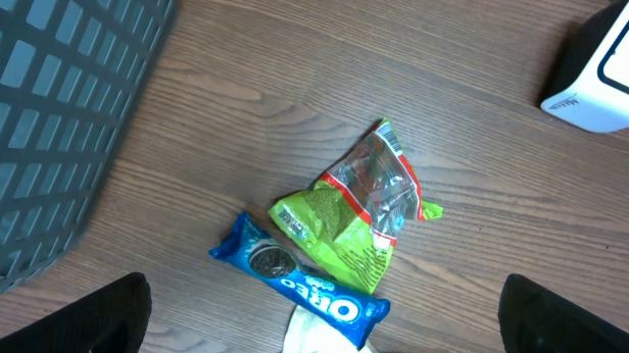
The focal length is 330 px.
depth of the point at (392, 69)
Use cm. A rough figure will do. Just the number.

38

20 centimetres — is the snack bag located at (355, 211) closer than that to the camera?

No.

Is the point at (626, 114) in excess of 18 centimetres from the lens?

Yes.

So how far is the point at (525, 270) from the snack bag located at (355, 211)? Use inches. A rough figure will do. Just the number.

9

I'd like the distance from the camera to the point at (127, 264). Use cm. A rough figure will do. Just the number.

37

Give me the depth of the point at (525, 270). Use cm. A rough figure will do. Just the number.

39

